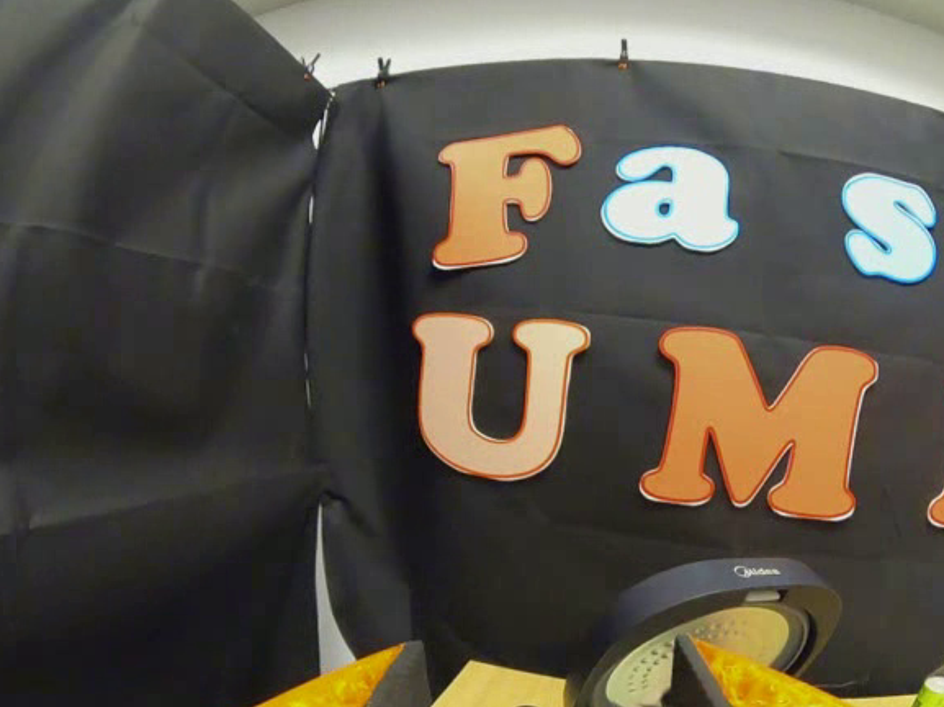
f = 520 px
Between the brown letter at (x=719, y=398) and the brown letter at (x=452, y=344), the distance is 19.2in.
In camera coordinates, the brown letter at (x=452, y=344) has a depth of 37.2in.
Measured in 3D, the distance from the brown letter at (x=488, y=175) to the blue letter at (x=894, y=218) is 30.4in.
